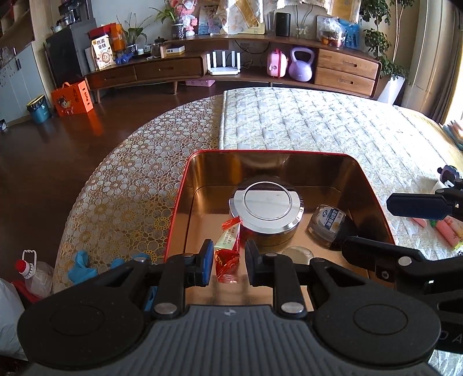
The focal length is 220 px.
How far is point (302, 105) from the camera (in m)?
0.41
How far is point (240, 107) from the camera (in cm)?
39.7
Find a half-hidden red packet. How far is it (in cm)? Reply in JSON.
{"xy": [227, 245], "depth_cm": 18.2}
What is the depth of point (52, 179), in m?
1.05
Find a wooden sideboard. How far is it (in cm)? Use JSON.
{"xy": [346, 71], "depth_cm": 122.5}
